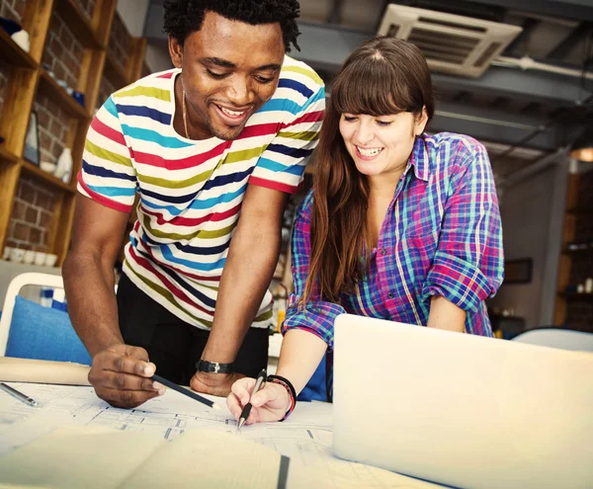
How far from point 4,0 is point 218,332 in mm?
2494

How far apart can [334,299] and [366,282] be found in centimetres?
8

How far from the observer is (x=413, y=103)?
124 centimetres

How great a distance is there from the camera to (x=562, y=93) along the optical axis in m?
5.77

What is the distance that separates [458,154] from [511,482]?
0.78 metres

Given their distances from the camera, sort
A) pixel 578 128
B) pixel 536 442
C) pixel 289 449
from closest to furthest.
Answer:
pixel 536 442
pixel 289 449
pixel 578 128

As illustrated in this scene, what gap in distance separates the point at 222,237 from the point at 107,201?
0.27 m

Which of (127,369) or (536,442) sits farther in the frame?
(127,369)

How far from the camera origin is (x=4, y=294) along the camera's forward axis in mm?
2967

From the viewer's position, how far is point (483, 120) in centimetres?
694

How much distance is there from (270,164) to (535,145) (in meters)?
7.00

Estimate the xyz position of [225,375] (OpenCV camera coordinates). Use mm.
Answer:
(-144, 267, 1202)

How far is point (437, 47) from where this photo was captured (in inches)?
191

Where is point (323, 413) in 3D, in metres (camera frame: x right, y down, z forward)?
(0.05, 0.32, 1.11)

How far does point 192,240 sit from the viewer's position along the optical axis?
4.52 feet

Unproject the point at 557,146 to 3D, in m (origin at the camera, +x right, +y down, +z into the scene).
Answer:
(3.32, -1.24, 7.50)

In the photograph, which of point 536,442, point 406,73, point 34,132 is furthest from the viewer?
point 34,132

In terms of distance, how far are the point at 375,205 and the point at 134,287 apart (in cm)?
65

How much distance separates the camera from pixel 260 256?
1321 millimetres

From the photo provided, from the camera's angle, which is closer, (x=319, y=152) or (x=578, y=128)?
(x=319, y=152)

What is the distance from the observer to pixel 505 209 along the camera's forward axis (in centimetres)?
1045

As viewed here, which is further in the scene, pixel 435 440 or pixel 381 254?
pixel 381 254

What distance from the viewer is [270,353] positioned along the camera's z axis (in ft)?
8.11
